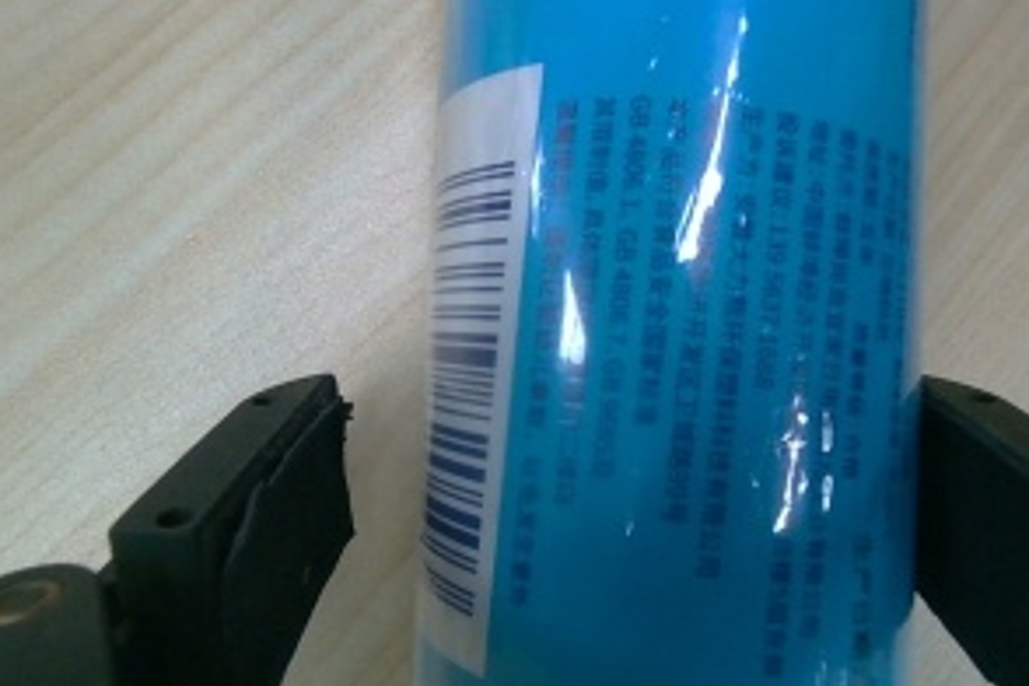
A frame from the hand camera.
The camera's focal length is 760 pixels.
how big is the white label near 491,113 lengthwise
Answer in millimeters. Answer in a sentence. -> The estimate for the length of the white label near 491,113 is 52 mm.
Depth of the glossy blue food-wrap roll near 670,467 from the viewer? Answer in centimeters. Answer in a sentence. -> The z-distance from the camera to the glossy blue food-wrap roll near 670,467 is 6.0 cm.
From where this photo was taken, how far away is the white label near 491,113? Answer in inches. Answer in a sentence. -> From the viewpoint of this photo, the white label near 491,113 is 2.6 in away.
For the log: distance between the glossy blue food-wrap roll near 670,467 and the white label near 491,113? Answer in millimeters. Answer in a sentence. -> The estimated distance from the white label near 491,113 to the glossy blue food-wrap roll near 670,467 is 34 mm.
